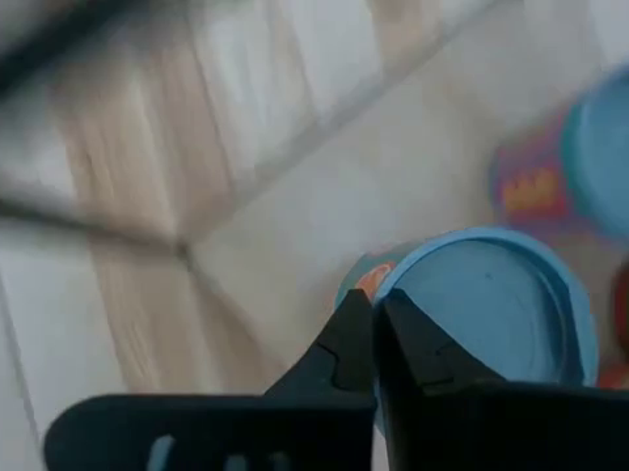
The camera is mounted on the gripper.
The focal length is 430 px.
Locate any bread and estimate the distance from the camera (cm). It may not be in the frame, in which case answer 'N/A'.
N/A
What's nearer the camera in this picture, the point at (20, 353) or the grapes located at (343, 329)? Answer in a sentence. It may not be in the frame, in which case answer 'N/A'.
N/A
